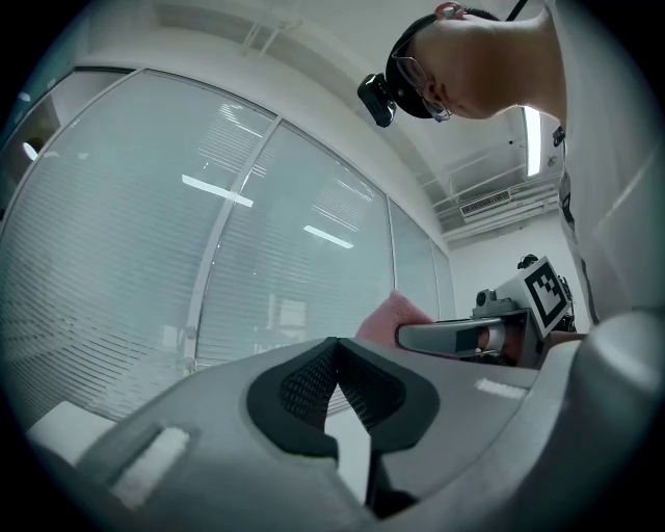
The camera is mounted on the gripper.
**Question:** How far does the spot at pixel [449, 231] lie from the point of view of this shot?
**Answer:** Approx. 2.776 m.

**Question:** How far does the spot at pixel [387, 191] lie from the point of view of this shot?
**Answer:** Approx. 1.491 m.

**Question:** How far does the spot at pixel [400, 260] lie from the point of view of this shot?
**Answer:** Approx. 1.306 m.

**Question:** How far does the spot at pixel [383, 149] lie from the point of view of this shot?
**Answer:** Approx. 1.832 m.

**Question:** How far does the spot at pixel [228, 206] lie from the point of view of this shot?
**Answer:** Approx. 0.533 m.

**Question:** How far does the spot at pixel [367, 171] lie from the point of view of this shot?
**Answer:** Approx. 1.321 m.

